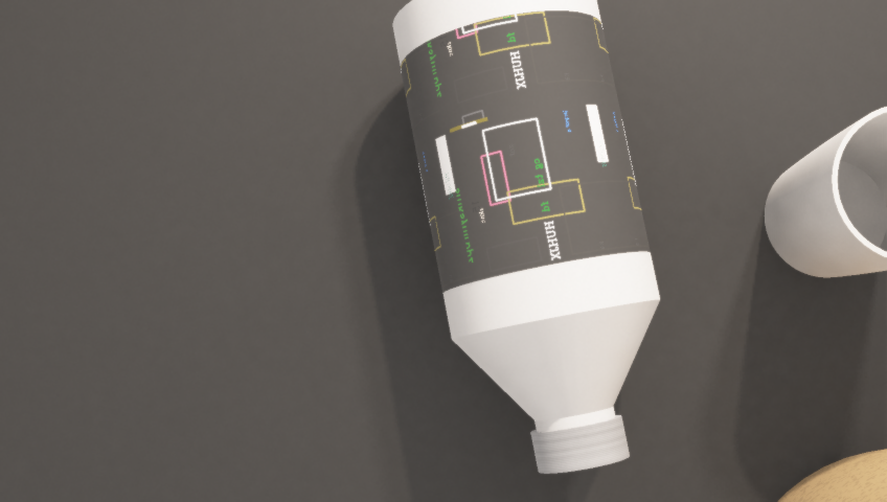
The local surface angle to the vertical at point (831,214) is 1 deg.
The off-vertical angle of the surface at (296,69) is 90 deg.
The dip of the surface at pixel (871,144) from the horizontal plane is 88 deg.
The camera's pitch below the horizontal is 83 deg.
